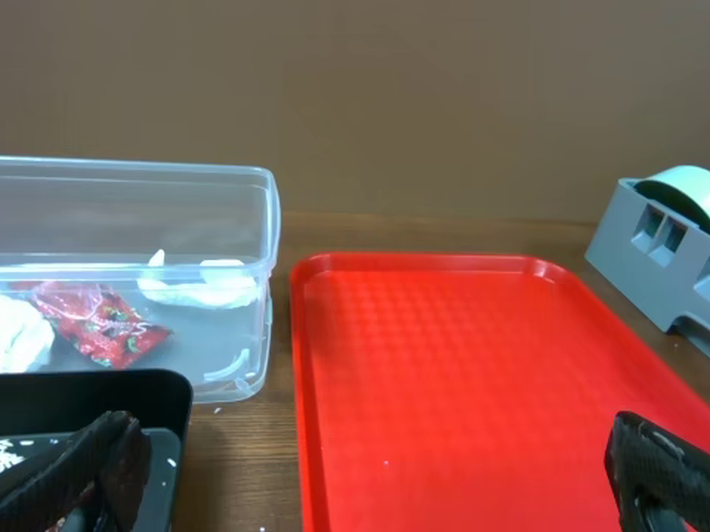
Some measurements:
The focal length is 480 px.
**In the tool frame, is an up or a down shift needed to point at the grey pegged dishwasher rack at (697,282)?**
Go down.

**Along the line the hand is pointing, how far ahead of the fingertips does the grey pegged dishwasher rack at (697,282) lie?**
Still 31.0 cm.

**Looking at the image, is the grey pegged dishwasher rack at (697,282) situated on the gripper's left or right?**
Right, that's it.

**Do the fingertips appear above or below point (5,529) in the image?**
In the image, the fingertips are above point (5,529).

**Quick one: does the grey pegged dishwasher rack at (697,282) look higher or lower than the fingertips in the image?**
In the image, the grey pegged dishwasher rack at (697,282) appears higher than the fingertips.

